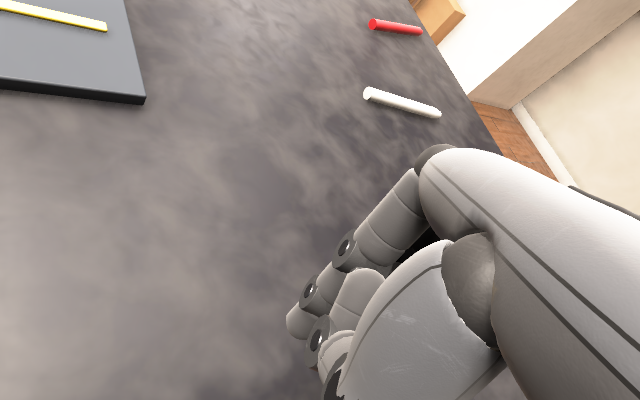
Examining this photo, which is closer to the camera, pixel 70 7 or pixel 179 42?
pixel 70 7

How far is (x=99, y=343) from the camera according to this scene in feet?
0.72

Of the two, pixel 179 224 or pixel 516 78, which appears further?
pixel 516 78

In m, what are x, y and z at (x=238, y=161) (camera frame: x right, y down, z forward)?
(-0.069, -0.033, 0.345)

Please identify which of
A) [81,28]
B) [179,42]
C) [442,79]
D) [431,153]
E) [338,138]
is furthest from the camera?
[442,79]

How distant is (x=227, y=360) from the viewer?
0.25 m

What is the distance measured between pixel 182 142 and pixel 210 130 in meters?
0.03

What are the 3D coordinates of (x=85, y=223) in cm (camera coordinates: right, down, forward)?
(-14.4, 1.4, 24.9)

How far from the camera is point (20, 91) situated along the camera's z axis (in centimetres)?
26.8

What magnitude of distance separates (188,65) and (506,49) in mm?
2731

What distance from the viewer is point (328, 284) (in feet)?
0.51

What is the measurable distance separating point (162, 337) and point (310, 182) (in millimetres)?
191

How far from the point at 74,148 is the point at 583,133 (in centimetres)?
344.8

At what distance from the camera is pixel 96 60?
301 millimetres

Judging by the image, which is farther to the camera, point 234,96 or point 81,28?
point 234,96

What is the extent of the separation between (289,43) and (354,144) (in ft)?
0.49

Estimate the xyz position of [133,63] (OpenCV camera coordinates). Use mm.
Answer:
(-147, -107, 320)

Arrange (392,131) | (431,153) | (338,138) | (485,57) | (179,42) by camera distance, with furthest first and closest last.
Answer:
1. (485,57)
2. (392,131)
3. (338,138)
4. (179,42)
5. (431,153)

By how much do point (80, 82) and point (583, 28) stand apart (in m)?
3.12

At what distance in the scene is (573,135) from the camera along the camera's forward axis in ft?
9.92

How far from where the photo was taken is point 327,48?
53.3 centimetres

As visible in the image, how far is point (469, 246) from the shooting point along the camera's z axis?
85 millimetres

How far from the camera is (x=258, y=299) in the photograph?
0.29m
